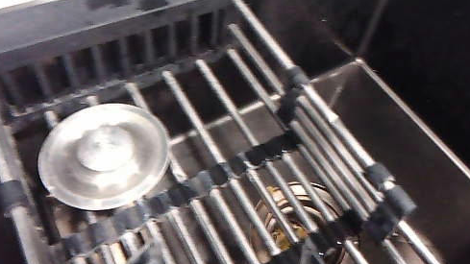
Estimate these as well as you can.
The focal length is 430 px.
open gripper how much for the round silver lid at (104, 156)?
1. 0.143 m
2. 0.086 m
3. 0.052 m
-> 2
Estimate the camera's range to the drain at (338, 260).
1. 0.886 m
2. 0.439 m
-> 2
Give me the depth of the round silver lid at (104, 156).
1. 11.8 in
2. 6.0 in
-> 1
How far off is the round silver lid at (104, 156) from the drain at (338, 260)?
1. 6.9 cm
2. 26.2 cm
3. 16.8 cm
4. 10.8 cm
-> 2
